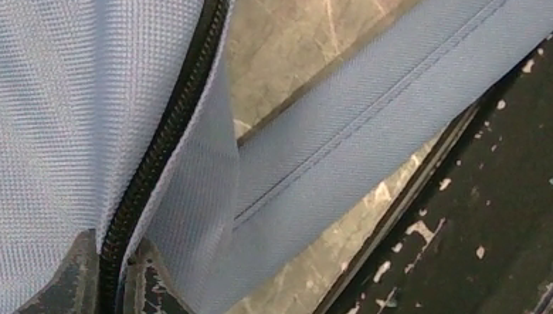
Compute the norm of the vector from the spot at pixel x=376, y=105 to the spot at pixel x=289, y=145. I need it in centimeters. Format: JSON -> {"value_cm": 3.9}
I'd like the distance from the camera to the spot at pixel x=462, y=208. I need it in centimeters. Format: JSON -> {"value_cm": 25.8}
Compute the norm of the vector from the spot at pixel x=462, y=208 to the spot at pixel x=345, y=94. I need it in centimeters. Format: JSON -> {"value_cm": 6.4}
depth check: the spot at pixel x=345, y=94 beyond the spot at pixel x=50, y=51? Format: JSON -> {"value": true}
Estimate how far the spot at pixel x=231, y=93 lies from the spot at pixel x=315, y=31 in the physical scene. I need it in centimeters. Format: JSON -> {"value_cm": 4.2}
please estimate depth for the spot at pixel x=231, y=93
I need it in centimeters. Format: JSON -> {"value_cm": 23.5}
